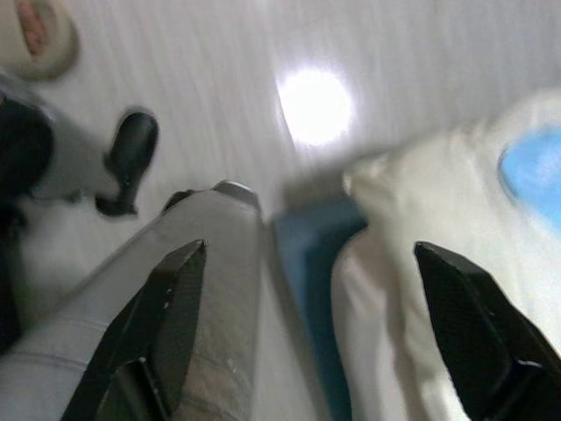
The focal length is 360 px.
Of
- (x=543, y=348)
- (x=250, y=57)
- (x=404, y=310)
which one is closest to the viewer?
(x=543, y=348)

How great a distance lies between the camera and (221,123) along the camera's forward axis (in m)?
0.586

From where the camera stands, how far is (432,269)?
10.4 cm

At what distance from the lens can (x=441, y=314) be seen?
9.9 centimetres

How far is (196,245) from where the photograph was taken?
0.111 m

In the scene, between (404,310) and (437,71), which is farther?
(437,71)

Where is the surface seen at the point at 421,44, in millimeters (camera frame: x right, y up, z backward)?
(231, 267, -585)

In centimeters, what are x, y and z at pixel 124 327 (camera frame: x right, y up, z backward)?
(-3.3, -2.6, -7.6)

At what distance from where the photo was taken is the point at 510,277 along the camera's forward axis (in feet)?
0.746

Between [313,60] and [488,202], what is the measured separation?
0.411m

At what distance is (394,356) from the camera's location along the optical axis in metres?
0.243

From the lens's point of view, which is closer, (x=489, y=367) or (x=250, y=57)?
(x=489, y=367)

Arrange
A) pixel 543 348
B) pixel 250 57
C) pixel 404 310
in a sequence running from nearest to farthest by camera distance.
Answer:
1. pixel 543 348
2. pixel 404 310
3. pixel 250 57

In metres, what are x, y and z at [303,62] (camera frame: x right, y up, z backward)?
(0.038, 0.235, -0.582)

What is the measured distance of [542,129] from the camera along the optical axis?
29.0cm

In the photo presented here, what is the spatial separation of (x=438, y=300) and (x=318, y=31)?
1.875 ft

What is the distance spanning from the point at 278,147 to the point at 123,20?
1.020 feet

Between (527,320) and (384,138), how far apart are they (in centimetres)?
55.1

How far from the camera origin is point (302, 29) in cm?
57.7

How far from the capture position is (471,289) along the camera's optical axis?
3.35 inches

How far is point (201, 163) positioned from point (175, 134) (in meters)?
0.062

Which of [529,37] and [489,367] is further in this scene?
[529,37]
